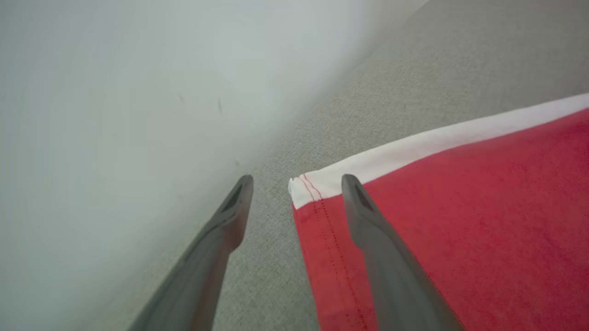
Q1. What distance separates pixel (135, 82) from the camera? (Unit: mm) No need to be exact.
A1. around 222 mm

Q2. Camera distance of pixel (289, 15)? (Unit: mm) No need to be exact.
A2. around 305 mm

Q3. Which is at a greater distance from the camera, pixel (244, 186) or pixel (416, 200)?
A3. pixel (416, 200)

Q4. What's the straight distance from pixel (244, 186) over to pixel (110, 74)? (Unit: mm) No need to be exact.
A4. around 213 mm

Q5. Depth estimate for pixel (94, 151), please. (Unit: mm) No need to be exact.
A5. around 221 mm

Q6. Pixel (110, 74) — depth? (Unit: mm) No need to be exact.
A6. around 205 mm

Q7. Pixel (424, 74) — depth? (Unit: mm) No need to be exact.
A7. around 215 mm

